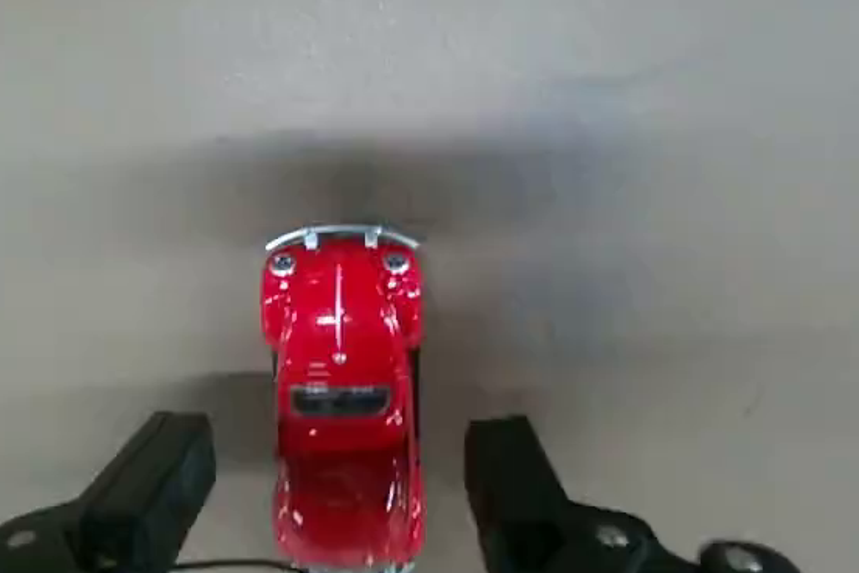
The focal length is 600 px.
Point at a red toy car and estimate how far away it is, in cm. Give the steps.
Position in the image: (340, 294)
Opposite edges: (277, 406), (417, 405)
Apparent span = sqrt((417 - 277)^2 + (406 - 405)^2) = 140 px
Real span ≈ 3.4 cm
Distance = focal length * real span / apparent span = 600 * 3.4 / 140 = 14.6 cm
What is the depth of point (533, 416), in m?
0.183
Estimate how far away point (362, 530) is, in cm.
14.7
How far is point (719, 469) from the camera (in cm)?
18.6
